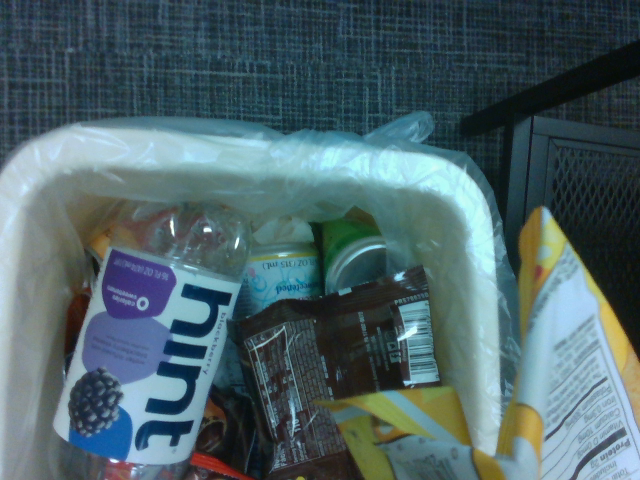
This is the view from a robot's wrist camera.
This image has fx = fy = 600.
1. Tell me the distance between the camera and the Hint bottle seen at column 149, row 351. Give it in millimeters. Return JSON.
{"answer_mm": 277}
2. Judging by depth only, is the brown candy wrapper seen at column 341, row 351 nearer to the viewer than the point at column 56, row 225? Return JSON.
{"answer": false}
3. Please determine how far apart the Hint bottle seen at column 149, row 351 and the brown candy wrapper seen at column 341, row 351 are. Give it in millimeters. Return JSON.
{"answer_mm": 99}
